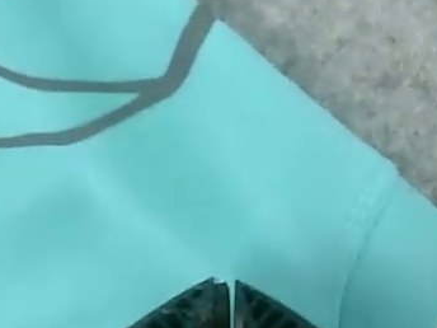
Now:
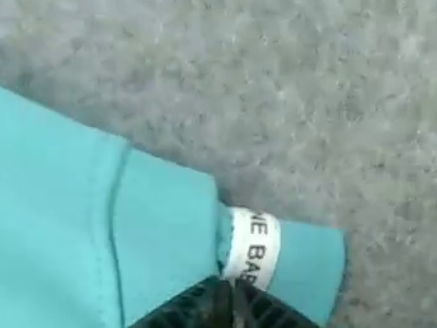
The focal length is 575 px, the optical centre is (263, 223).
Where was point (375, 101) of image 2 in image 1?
out of view
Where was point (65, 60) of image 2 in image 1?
[327, 57]
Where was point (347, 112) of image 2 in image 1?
out of view
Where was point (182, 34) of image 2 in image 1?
out of view
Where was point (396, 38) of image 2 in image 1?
out of view
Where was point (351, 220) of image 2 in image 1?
out of view
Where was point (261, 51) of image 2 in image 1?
out of view
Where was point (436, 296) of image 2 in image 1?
out of view
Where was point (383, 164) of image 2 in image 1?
out of view
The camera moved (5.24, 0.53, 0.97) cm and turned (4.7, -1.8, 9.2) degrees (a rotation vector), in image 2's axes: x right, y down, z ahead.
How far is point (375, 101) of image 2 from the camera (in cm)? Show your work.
Same point in image 1: out of view, so can't triangulate
Estimated depth: about 12.2 cm
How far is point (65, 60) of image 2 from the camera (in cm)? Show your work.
Same point in image 1: (327, 57)
Lens distortion: small
Without the rotation = (327, 57) rotated by (-4.7, 1.8, -9.2) degrees = (321, 97)
Shift in x = 321 - 65 = 256 px
Pixels from centre = 321 - 263 = 58 px
Depth = (focal length * move right - pixels from centre * move ahead) / shift = (575 * 5.24 - 58 * 0.97) / 256 = (3013 - 56.26) / 256 = 2956.74 / 256 = 11.5 cm
